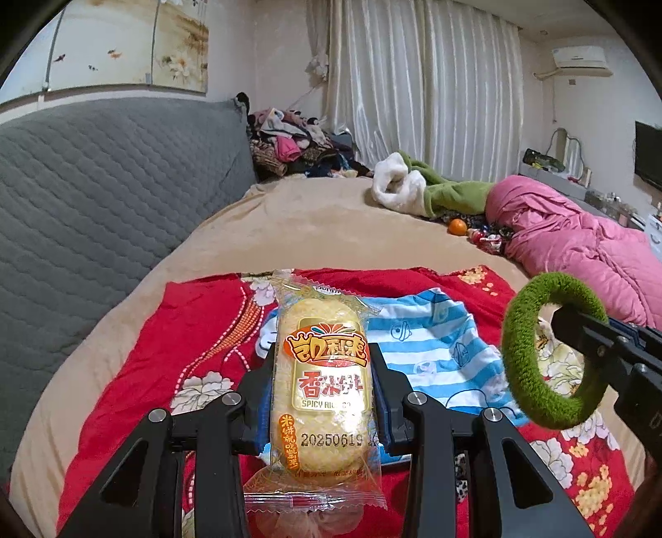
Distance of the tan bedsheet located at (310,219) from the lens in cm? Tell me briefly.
Its depth is about 87.1 cm.
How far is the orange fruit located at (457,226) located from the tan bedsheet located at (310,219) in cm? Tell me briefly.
Around 51.7 cm.
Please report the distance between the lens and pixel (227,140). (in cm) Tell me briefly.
It's 117.1 cm away.
